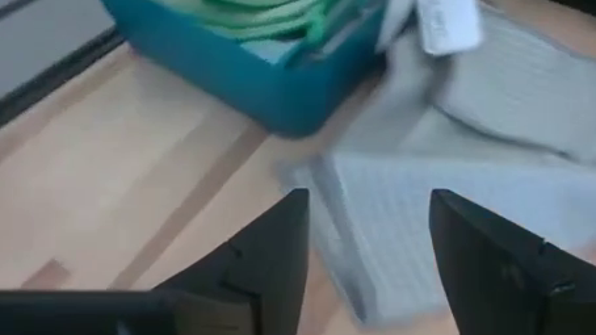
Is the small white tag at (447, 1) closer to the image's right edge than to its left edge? Yes
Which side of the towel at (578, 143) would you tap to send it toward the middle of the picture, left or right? Right
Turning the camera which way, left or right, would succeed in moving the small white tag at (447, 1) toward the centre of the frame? Right
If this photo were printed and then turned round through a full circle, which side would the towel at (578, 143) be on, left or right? Right
